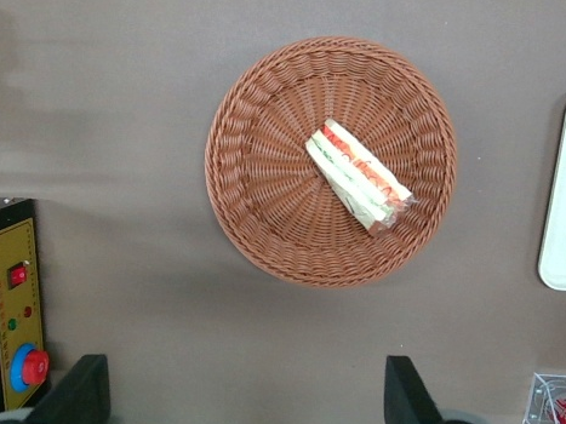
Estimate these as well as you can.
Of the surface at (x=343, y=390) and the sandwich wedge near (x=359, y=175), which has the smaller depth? the sandwich wedge near (x=359, y=175)
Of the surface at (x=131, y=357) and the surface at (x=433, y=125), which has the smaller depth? the surface at (x=433, y=125)
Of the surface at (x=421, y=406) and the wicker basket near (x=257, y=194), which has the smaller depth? the surface at (x=421, y=406)
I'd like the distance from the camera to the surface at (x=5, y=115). ~58.4 centimetres
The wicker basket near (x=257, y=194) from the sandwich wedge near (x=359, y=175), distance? ~14.4 centimetres
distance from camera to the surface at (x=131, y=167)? ~59.9 centimetres
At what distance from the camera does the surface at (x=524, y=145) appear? ~60.0 centimetres
